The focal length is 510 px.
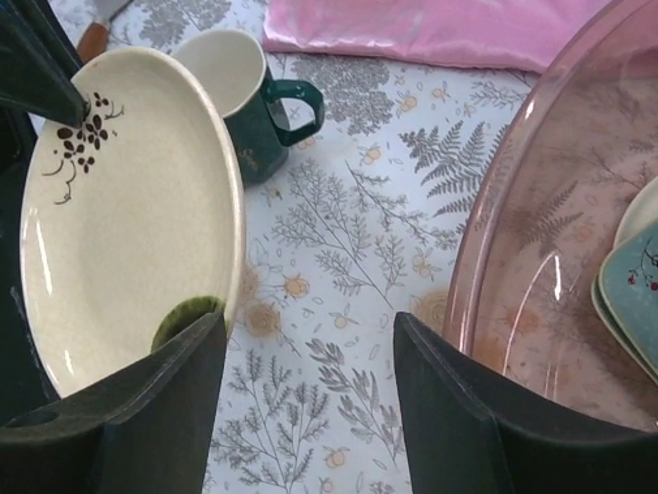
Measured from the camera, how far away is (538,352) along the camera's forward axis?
36.2 centimetres

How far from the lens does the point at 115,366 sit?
21.2cm

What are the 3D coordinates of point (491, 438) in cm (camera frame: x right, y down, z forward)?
(2.1, 2.5, 6.7)

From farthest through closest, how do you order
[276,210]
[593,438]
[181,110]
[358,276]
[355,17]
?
1. [355,17]
2. [276,210]
3. [358,276]
4. [181,110]
5. [593,438]

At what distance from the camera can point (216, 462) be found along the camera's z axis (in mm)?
375

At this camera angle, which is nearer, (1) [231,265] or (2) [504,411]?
(2) [504,411]

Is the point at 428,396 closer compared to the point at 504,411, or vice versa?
the point at 504,411

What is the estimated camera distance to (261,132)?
0.387 m

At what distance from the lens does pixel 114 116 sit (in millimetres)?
216

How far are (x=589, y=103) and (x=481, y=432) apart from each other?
427 mm

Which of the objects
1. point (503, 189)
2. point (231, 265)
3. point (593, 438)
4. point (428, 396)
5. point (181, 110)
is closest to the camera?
point (593, 438)

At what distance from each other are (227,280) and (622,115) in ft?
1.264

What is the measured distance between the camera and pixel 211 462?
37.6 centimetres

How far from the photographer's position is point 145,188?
0.208 metres

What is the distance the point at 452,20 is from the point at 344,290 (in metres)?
0.260

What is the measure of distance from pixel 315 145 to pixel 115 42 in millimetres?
280

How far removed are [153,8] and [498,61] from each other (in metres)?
0.381

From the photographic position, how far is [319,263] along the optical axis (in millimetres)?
418

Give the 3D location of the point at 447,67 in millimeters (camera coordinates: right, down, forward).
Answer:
(106, -160, 463)

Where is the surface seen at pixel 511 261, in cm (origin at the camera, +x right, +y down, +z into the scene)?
(13.7, 1.1, 38.9)

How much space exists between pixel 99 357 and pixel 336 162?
0.283 meters

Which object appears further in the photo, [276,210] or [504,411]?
[276,210]

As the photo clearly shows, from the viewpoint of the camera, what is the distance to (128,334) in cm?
21.2
